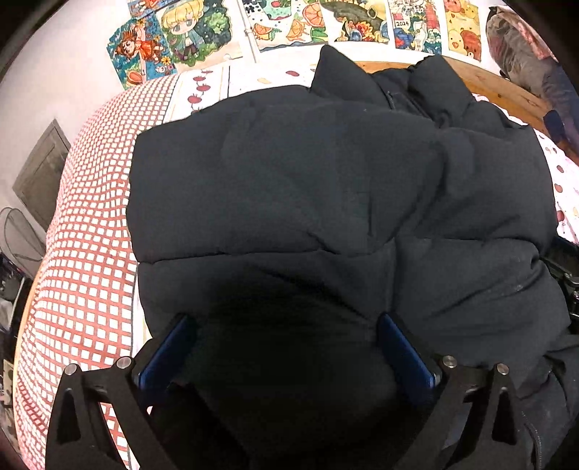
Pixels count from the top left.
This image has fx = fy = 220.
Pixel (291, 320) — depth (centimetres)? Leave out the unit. 10.4
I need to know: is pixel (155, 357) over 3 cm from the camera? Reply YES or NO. YES
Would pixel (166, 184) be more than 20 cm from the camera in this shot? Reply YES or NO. NO
